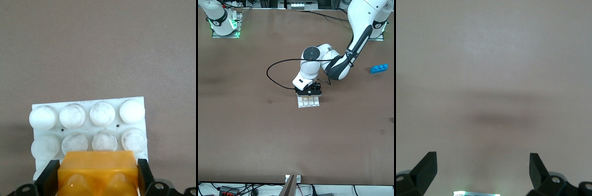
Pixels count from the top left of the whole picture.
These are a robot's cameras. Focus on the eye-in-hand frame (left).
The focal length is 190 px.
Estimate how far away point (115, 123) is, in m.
0.215
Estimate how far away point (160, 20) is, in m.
0.225
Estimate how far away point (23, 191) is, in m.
0.109
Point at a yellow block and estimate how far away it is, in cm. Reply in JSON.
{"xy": [97, 180], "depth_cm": 13.8}
